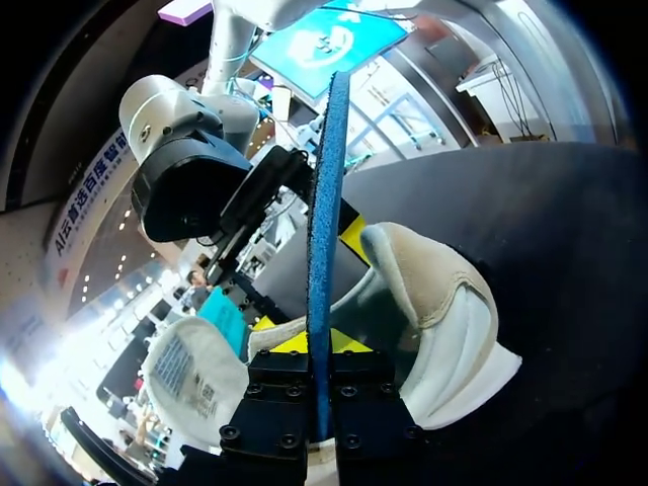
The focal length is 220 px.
### The point at (453, 168) and the point at (263, 342): distance?
1) 8.9 in 2) 14.0 in 3) 34.8 in 4) 22.1 in
2)

### The point at (466, 203) and the point at (395, 107): distance?
1) 91.5 in 2) 159.7 in
1)

### The point at (426, 117) and the point at (373, 100): distance?
1) 6.7 in 2) 14.1 in 3) 29.6 in 4) 62.3 in
4)

### For the point at (466, 203) and the point at (395, 107), which is farther from the camera?
1) the point at (466, 203) 2) the point at (395, 107)
2)

